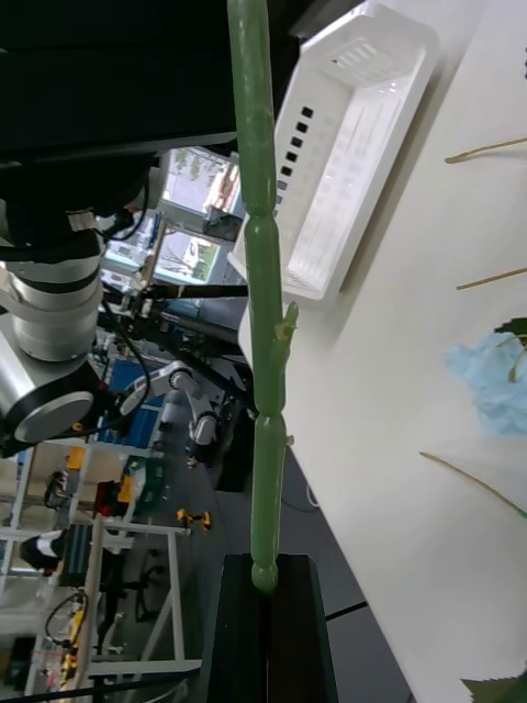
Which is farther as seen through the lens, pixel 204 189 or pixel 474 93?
pixel 204 189

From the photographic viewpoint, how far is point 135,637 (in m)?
3.76

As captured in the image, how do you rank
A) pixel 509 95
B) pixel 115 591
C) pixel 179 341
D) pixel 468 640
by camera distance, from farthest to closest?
pixel 115 591, pixel 179 341, pixel 509 95, pixel 468 640

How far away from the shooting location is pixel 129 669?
2566 mm

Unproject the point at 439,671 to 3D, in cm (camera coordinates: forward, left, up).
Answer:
(34.5, -14.7, -25.8)

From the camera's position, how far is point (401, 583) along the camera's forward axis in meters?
0.40

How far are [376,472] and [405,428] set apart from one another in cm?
6.5

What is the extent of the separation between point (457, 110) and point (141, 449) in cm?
487.6

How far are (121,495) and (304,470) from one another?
5.10 m

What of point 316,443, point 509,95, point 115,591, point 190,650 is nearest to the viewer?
point 509,95

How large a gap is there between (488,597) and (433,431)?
0.465 ft

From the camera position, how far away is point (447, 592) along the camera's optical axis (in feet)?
1.17

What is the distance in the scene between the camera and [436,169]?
50.1 centimetres

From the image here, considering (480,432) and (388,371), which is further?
(388,371)

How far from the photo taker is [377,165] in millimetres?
547

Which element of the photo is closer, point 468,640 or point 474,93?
point 468,640

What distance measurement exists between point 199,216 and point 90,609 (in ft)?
12.04

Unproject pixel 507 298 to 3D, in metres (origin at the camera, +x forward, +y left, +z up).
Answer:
(0.371, -0.216, 0.047)

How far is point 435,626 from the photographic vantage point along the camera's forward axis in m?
0.36

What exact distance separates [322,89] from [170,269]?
4220 mm

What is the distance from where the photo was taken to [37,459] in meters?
4.81

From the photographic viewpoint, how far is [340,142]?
0.75 metres

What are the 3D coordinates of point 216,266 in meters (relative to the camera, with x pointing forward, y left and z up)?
(4.835, 0.458, 0.969)
